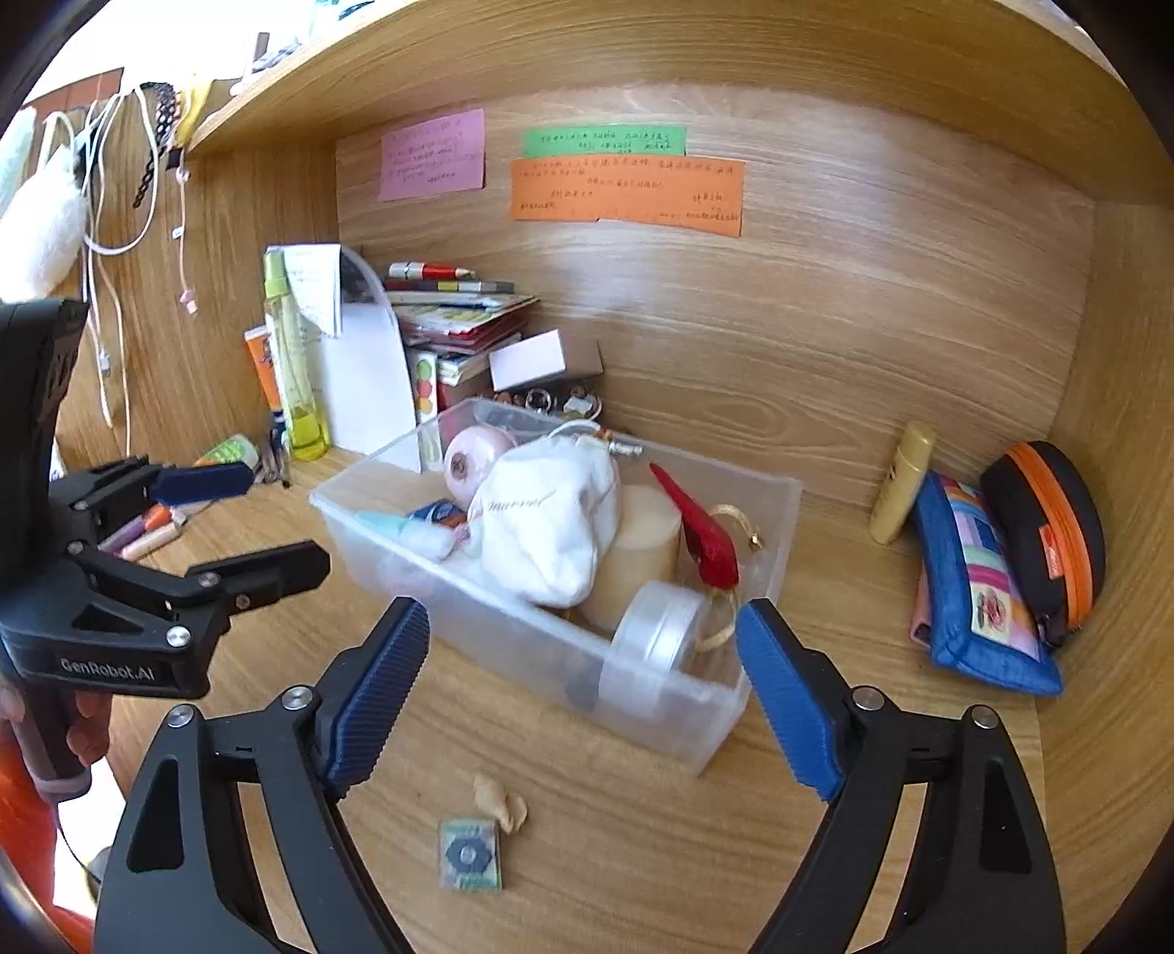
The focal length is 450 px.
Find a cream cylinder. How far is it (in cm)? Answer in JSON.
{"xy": [645, 543], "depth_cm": 22.4}
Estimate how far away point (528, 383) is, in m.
0.37
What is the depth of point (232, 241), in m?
0.32
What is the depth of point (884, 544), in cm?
32.1
